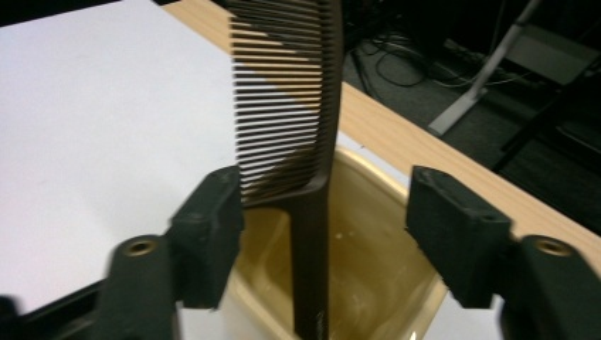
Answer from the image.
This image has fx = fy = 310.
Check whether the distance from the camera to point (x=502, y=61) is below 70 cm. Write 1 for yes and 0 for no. 0
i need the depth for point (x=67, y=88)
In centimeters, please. 30.7 cm.
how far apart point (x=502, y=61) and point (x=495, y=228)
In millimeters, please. 1710 mm.
